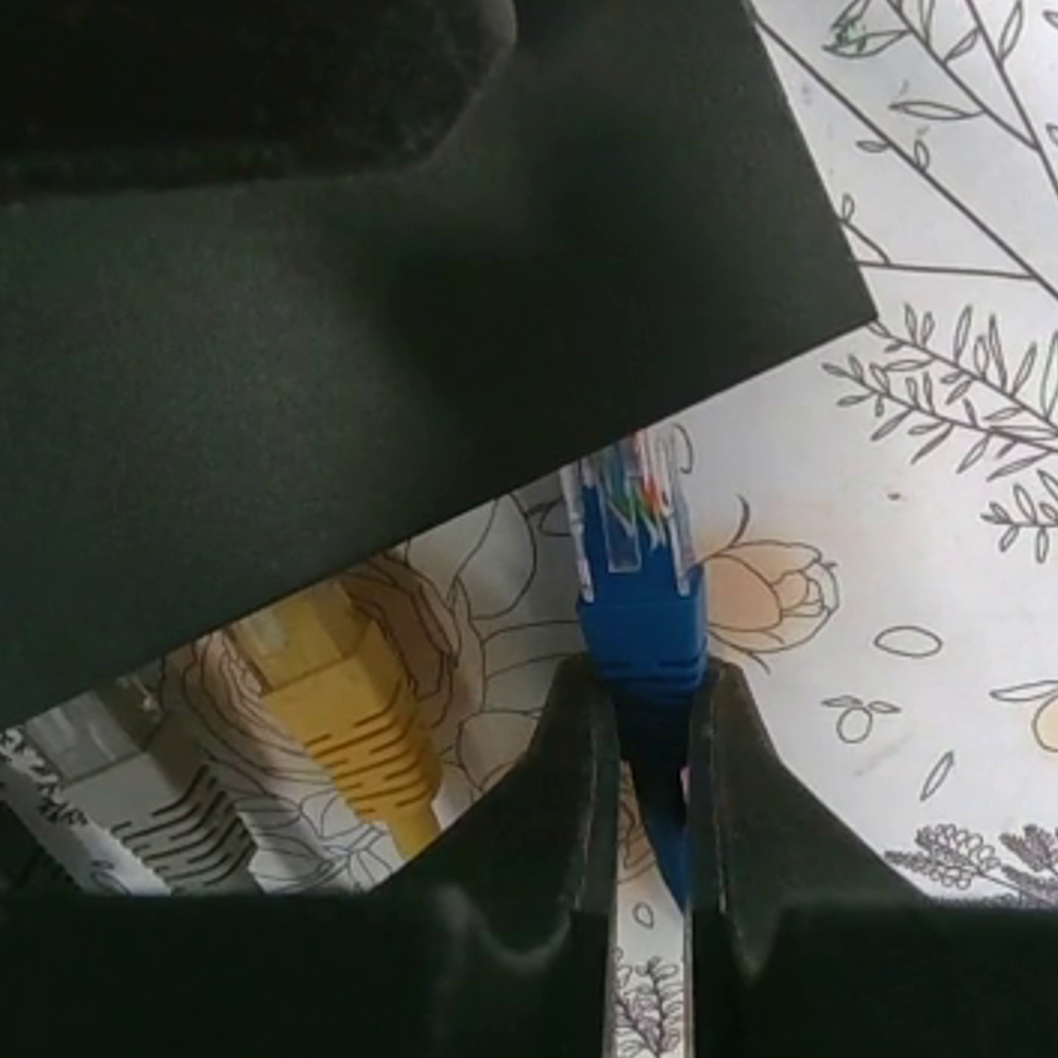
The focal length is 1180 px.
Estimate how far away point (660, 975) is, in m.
0.17
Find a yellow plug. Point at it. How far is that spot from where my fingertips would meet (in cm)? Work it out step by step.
Where the fingertips would meet: at (661, 689), depth ≈ 14.9 cm
Yellow plug: at (328, 672), depth ≈ 13.1 cm
Ahead = object depth - fingertip depth = 13.1 - 14.9 = -1.8 cm
Right of the fingertips ≈ -3.7 cm
Down from the fingertips ≈ -0.4 cm
Distance = √(ahead² + right² + down²) = √((-1.8)² + (-3.7)² + (-0.4)²) = 4.1 cm
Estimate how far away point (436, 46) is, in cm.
6.1
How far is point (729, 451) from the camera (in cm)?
13.8
